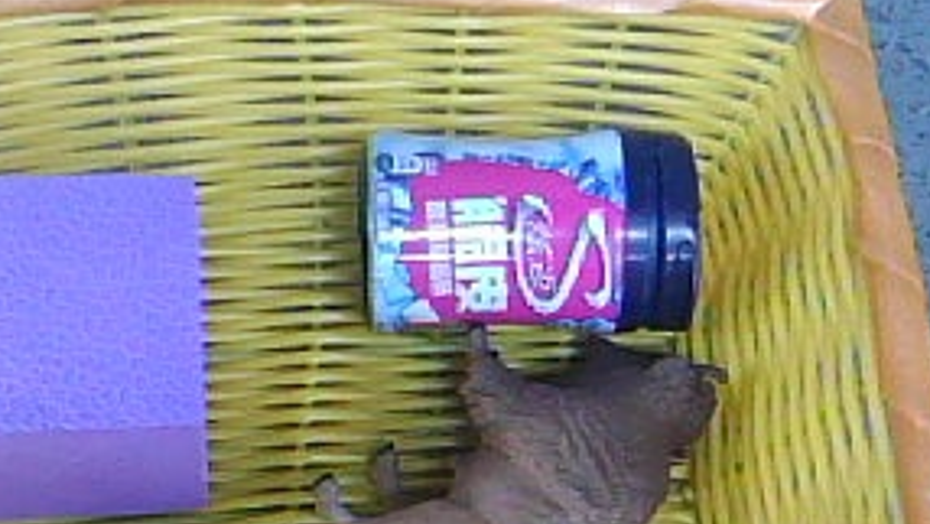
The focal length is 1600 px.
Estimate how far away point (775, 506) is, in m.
0.364
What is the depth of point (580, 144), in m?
0.379
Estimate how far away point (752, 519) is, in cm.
37.1
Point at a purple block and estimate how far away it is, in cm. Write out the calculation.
Pixel: (60, 343)
Edge pixels: (60, 177), (60, 515)
Span in the image = 515 − 177 = 338 px
Real span ≈ 7.7 cm
Distance = focal length × real span / span in the image = 1600 × 7.7 / 338 = 36.4 cm
